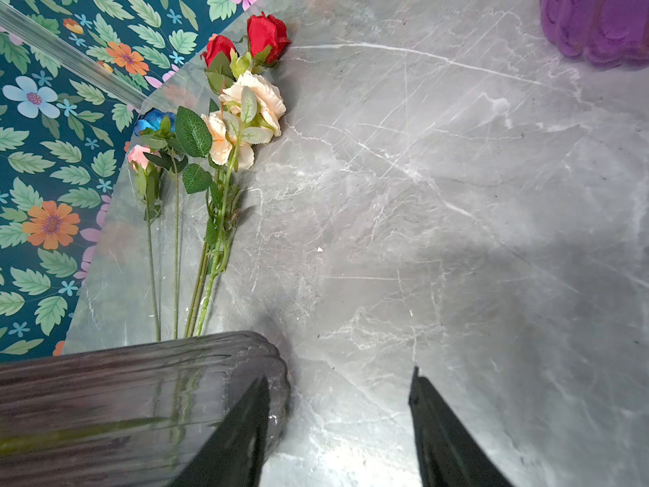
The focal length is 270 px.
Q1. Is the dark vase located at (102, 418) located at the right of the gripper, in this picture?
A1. No

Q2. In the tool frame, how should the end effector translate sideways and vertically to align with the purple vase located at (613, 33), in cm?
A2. 17 cm right, 12 cm up

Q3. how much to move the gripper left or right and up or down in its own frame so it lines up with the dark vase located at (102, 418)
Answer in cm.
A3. 13 cm left, 7 cm down

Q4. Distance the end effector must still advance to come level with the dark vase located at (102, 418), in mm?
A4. 32 mm

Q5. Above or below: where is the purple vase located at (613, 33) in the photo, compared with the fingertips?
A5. Above

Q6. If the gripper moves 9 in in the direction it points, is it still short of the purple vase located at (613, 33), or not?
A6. No

